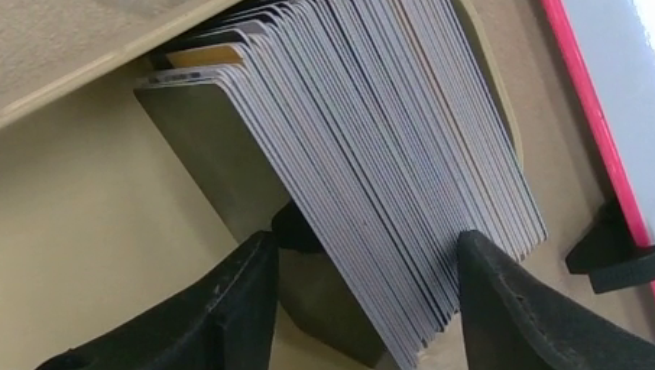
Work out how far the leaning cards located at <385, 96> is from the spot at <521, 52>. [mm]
They're about 111 mm apart.
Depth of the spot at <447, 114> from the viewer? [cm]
14.0 cm.
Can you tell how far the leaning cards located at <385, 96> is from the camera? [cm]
Roughly 13.2 cm.
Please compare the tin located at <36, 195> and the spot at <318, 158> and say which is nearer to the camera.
I'd say the spot at <318, 158>.
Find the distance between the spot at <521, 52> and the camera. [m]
Its depth is about 0.222 m.
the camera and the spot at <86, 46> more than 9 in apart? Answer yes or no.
No
